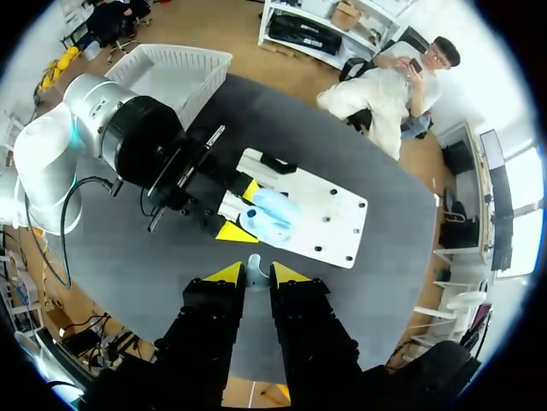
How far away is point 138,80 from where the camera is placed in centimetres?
35.0

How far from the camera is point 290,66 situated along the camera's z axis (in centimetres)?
140.2

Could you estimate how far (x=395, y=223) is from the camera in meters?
0.38

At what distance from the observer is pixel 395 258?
1.199ft

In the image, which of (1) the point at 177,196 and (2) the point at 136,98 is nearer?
(2) the point at 136,98

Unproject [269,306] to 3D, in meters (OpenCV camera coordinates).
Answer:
(0.012, 0.206, 0.304)

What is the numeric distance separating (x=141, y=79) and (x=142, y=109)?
477 millimetres

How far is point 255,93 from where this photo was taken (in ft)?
1.28

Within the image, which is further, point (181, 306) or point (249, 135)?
point (249, 135)

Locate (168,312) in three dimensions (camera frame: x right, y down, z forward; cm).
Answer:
(-18.7, 22.4, 27.0)

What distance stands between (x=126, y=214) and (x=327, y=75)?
1993 millimetres

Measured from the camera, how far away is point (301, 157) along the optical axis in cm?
37.1

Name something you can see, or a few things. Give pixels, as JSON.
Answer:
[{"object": "small white earbud", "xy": [254, 261]}]

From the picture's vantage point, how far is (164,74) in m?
0.37

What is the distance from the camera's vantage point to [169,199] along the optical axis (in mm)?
152

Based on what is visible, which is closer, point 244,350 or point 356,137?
point 244,350

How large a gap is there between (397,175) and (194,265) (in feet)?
1.82

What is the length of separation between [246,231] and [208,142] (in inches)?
3.83
